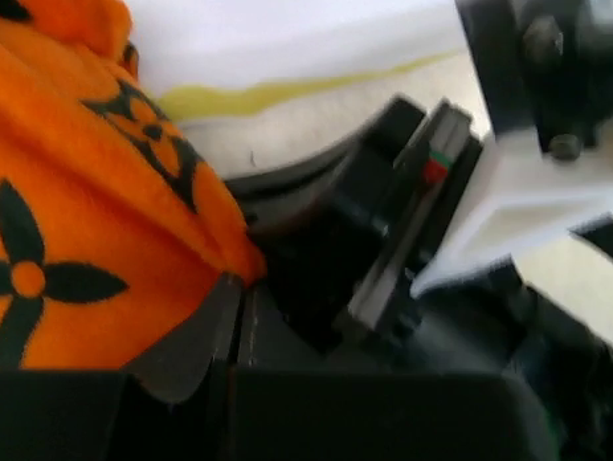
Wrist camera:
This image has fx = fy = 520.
Query: How far into the scene is the spot at x=396, y=273, counting from the camera in millimetres? Just the number.
Result: 118
Query: I want the one farther from the camera, the spot at x=428, y=174 or the spot at x=163, y=255.
Result: spot at x=163, y=255
Query: Could you estimate how far the spot at x=281, y=163 is from the camera in millimetres? Just the number.
Result: 354
Query: Quick one: the spot at x=348, y=5 or the spot at x=80, y=134, which is farther out from the camera?
Result: spot at x=348, y=5
Query: How far into the scene is the spot at x=310, y=88, counting from the camera in millimetres? Just the number.
Result: 361
